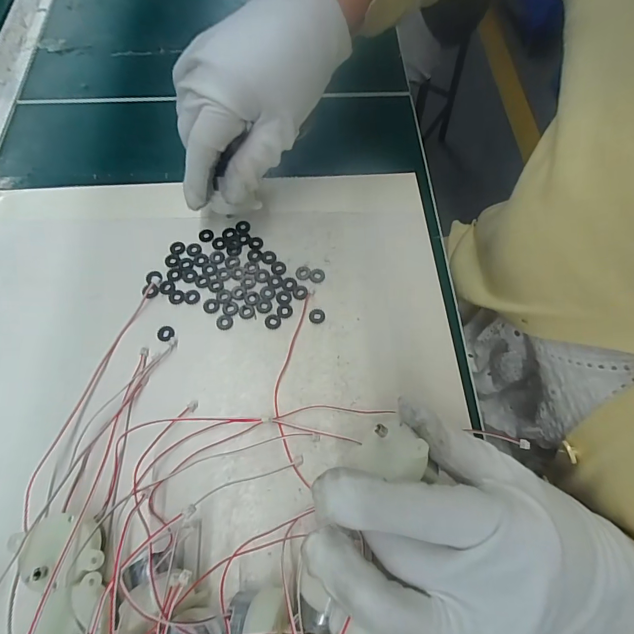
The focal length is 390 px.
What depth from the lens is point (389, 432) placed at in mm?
181

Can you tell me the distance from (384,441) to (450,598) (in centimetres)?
6.3

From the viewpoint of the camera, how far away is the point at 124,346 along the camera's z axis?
247mm

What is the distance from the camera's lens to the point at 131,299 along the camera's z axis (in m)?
0.261

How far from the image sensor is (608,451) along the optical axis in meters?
0.196

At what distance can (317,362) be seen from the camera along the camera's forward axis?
24.9 centimetres

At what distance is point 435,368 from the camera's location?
25.0cm

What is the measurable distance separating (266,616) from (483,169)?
137.7 centimetres

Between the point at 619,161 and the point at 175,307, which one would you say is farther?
the point at 175,307

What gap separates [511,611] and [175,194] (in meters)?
0.315

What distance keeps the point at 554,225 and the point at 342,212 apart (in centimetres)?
14.3

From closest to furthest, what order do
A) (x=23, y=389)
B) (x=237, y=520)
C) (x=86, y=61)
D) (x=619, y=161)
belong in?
(x=619, y=161) < (x=237, y=520) < (x=23, y=389) < (x=86, y=61)

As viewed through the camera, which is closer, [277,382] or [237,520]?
[237,520]

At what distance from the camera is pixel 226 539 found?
0.207 meters

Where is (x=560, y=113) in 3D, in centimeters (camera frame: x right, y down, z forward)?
(13.7, -11.5, 21.8)

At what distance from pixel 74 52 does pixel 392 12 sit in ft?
0.967

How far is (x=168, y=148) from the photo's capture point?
315mm

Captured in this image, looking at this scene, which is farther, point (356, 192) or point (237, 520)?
point (356, 192)

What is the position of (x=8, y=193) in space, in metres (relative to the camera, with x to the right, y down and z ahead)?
(-0.236, -0.095, 0.295)

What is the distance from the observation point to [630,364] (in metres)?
0.185

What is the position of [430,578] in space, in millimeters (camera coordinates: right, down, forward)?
(45, 104, 153)

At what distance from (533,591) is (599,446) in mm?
92

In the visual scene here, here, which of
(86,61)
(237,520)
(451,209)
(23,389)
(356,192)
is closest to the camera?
(237,520)
